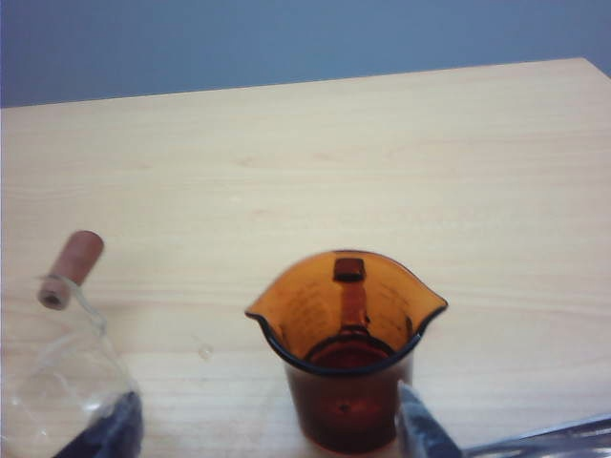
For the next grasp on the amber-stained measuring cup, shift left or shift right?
right
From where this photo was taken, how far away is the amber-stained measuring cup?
19.0 cm
